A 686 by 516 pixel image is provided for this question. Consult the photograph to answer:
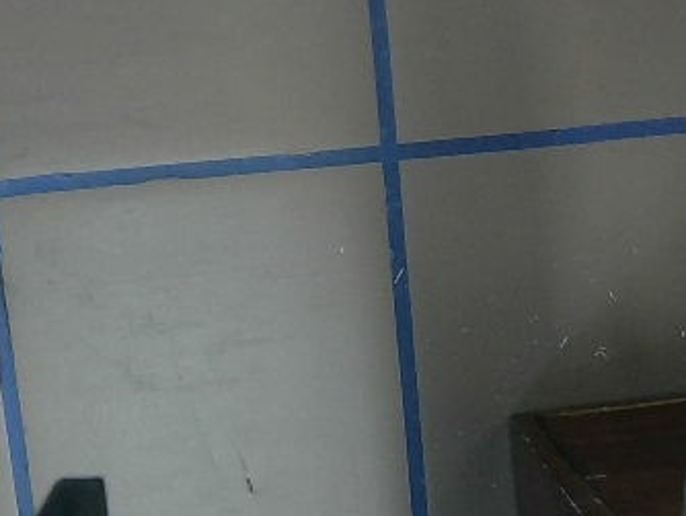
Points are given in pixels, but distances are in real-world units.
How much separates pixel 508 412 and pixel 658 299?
0.368ft

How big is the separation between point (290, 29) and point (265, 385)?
21.0 cm

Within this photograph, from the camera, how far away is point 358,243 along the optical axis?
1.866ft

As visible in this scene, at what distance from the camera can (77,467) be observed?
57.7cm

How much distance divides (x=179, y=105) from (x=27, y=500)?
25.5cm

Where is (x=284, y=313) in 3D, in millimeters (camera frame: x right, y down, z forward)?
(-35, 33, 572)

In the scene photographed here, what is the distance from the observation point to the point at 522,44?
22.03 inches

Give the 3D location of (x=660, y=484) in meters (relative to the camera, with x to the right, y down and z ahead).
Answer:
(0.146, 0.104, 0.445)

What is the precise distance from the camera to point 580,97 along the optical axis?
56.4 cm

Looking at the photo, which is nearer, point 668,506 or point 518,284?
point 668,506

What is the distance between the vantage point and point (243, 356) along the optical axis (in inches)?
22.58

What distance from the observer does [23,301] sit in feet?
1.86

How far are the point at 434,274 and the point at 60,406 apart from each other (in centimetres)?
23.7

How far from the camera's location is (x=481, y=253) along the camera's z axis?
1.875 feet

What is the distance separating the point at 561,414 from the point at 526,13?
23.5 centimetres

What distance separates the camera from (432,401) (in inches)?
22.83

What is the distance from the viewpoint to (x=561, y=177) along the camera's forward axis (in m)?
0.57

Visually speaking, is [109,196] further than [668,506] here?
Yes

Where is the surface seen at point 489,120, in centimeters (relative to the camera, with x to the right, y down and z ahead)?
(8.6, -8.1, 56.4)

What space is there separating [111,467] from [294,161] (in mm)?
215

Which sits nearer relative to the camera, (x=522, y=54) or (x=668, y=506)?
(x=668, y=506)
